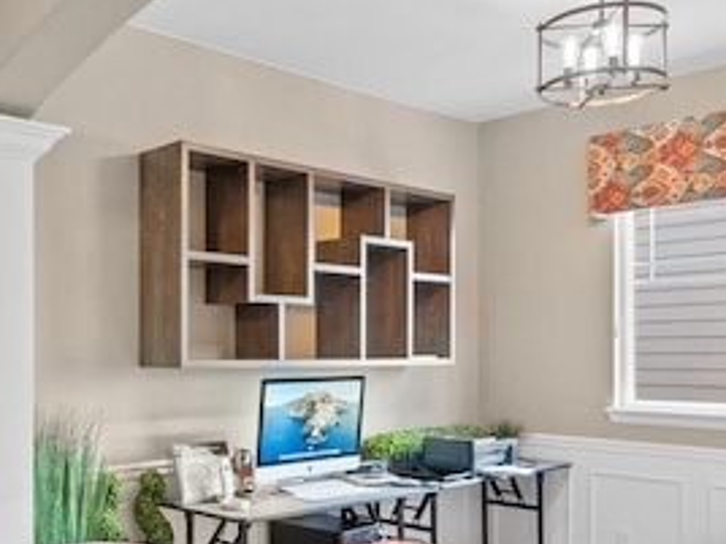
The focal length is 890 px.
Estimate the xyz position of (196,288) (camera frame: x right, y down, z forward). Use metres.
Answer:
(-0.74, 0.07, 3.86)

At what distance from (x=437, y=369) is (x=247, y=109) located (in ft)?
6.10

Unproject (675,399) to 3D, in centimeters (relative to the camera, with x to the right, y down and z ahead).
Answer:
(154, 65, 476)

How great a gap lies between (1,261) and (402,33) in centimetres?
208

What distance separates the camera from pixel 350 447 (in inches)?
169

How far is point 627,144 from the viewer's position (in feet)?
15.8

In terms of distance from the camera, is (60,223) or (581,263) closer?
(60,223)

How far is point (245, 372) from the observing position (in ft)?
13.2

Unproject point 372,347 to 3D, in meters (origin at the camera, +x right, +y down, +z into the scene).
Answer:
(0.03, 0.39, 4.55)

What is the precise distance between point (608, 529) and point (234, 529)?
80.1 inches

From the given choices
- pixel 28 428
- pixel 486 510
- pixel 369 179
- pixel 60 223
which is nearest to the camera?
pixel 28 428

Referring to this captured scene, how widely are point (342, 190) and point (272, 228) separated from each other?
0.51 metres

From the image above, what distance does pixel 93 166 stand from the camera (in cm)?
353

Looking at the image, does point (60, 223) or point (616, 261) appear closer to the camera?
point (60, 223)

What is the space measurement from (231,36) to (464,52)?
3.54ft

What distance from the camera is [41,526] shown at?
113 inches

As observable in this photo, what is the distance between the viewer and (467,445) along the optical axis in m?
4.40

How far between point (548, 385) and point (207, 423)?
6.84ft

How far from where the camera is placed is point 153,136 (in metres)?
3.78

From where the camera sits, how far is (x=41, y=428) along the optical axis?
3.25 metres

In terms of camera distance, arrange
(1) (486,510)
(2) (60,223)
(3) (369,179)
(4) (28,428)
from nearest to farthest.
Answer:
(4) (28,428)
(2) (60,223)
(3) (369,179)
(1) (486,510)

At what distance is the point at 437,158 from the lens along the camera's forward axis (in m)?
5.20

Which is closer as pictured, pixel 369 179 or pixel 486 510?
pixel 369 179
